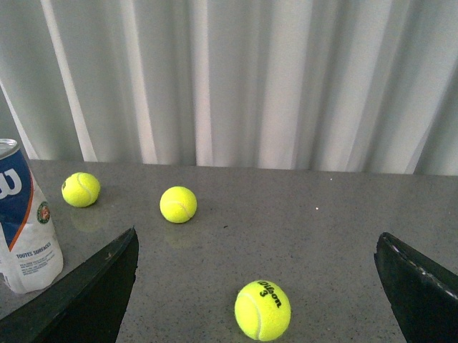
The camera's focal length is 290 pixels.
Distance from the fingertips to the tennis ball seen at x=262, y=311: 25.3 cm.
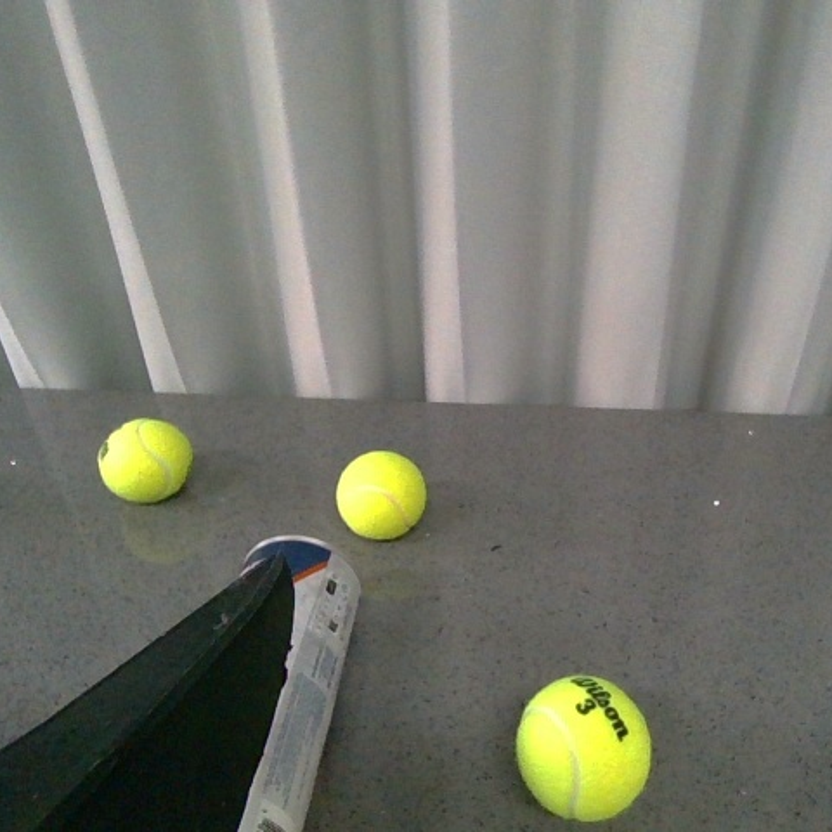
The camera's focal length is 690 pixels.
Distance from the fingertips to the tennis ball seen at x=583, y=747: 25.5 cm.
